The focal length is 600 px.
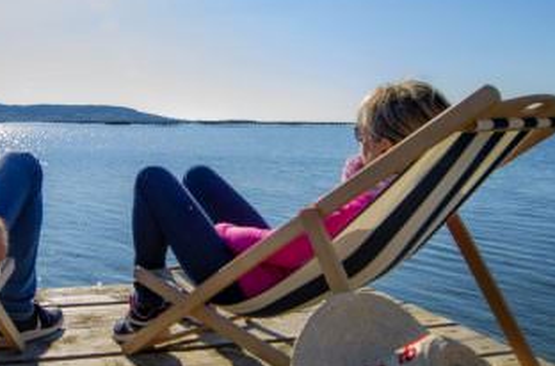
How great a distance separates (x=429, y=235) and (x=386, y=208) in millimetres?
532

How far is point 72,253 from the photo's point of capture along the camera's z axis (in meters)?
10.6

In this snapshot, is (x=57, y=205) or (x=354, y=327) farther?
(x=57, y=205)

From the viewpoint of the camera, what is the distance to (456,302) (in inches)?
309

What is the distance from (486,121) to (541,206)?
15306 mm

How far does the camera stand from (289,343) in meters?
3.29

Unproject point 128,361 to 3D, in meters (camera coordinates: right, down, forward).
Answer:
(-0.70, 0.83, 2.76)

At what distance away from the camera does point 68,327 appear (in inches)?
123

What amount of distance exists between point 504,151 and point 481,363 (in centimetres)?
99

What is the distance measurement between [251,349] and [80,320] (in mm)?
1360

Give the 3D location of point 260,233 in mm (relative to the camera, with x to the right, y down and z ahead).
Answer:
(-96, 224, 2735)

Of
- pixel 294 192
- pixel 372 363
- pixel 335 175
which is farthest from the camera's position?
pixel 335 175

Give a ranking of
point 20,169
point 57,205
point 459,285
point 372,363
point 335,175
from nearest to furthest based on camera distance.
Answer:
point 372,363 → point 20,169 → point 459,285 → point 57,205 → point 335,175

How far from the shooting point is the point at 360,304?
72.8 inches

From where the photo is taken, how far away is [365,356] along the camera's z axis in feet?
5.84

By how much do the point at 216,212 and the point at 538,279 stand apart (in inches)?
270

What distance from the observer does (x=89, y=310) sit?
3431 millimetres

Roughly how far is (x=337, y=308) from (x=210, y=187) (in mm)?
1576

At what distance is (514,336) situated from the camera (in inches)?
108

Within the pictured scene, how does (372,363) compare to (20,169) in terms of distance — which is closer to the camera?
(372,363)

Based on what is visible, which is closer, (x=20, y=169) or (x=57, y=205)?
(x=20, y=169)

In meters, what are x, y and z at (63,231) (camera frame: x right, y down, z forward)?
(-4.68, 1.09, 12.45)

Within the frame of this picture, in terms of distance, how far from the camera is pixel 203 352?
9.58 ft
